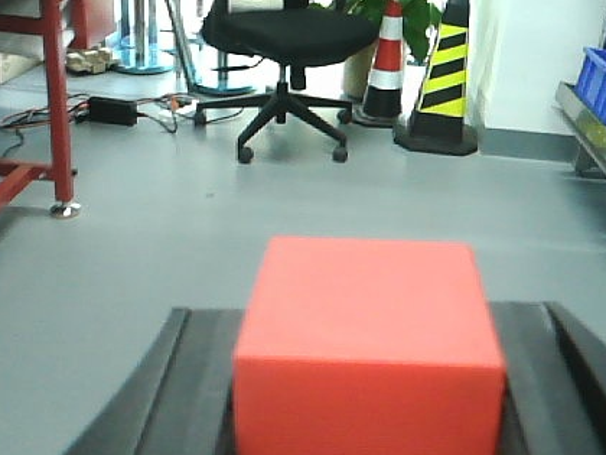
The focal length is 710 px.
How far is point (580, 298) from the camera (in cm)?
194.0
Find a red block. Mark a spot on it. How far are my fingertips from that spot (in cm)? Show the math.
Where the fingertips would meet: pixel (357, 335), depth ~ 12.0 cm
Red block: pixel (371, 361), depth ~ 8.5 cm
Ahead = object depth - fingertip depth = 8.5 - 12.0 = -3.5 cm
Right of the fingertips ~ 0.2 cm
Down from the fingertips ~ -0.6 cm
Distance = sqrt(ahead**2 + right**2 + down**2) = sqrt((-3.5)**2 + 0.2**2 + (-0.6)**2) = 3.6 cm
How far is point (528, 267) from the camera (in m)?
2.071
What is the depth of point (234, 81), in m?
3.338
